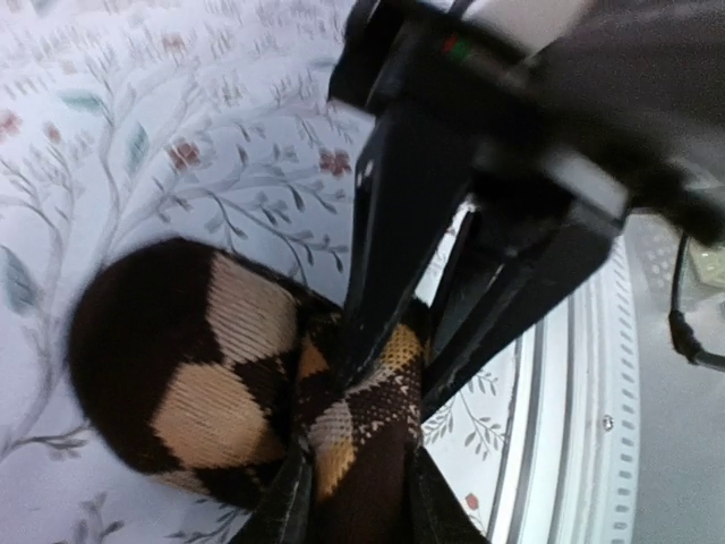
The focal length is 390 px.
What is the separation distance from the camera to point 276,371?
0.112 meters

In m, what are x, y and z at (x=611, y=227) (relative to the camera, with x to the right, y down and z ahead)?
(0.062, -0.010, 0.081)

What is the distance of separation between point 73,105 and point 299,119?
118 millimetres

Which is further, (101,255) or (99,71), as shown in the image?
(99,71)

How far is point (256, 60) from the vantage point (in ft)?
0.658

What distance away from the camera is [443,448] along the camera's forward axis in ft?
0.475

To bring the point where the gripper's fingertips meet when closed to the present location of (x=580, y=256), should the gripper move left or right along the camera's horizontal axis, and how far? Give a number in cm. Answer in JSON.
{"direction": "right", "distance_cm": 5.3}

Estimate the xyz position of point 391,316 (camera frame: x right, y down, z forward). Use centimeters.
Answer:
(0.8, 1.2, 9.2)

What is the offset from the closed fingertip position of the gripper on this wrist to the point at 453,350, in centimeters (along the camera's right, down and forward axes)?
(2.5, -3.0, 0.5)

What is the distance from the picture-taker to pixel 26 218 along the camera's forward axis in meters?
0.113

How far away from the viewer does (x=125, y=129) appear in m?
0.147

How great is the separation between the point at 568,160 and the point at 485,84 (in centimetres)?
2.6

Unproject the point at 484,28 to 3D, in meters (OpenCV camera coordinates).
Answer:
(0.029, -0.056, 0.076)

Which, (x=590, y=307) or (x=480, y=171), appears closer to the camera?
(x=480, y=171)

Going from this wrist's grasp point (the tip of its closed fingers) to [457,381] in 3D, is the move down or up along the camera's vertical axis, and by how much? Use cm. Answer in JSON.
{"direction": "up", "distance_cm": 2.1}

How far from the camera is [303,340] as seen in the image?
120mm

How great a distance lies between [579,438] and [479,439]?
74mm

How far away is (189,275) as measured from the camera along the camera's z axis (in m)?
0.113

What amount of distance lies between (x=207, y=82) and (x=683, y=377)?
16.90 inches

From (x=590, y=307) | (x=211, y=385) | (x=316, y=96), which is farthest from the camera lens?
(x=590, y=307)

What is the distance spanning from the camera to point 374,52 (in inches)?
3.10

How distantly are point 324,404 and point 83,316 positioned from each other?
83 mm

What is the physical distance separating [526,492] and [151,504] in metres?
0.158

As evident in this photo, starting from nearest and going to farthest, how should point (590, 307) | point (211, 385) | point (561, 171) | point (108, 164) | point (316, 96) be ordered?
point (561, 171)
point (211, 385)
point (108, 164)
point (316, 96)
point (590, 307)

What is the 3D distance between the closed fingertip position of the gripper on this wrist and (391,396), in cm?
2.0

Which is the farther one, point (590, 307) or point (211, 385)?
point (590, 307)

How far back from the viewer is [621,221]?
82 millimetres
